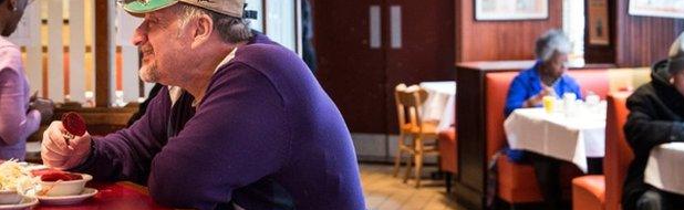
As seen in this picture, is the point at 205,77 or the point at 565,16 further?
the point at 565,16

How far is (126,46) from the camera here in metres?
7.11

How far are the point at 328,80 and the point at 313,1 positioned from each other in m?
0.80

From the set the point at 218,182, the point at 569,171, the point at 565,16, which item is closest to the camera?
the point at 218,182

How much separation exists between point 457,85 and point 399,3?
3239 mm

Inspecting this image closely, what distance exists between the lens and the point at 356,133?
14.4m

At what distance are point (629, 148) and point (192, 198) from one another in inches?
180

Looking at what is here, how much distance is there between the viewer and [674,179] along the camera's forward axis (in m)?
6.89

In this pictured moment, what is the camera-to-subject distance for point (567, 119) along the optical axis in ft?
29.6

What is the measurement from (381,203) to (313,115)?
26.1 feet

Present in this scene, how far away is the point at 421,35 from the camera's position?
45.6 ft

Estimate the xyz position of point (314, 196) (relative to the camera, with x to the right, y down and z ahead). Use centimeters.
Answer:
(-6, 21, 332)

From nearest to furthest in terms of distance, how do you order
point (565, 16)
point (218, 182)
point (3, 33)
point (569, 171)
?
point (218, 182) → point (3, 33) → point (569, 171) → point (565, 16)

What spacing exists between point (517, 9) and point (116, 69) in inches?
262

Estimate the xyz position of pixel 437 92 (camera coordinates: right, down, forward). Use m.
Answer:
(0.78, -0.10, 11.88)

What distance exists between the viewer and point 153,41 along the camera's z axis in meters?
3.55

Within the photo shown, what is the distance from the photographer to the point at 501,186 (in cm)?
996

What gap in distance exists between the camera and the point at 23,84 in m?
5.26

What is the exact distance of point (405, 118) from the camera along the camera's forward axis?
45.3 ft

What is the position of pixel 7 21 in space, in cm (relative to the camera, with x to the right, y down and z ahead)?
(-122, -30, 532)

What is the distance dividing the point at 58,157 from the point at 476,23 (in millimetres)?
9820

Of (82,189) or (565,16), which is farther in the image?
(565,16)

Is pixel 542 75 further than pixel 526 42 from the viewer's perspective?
No
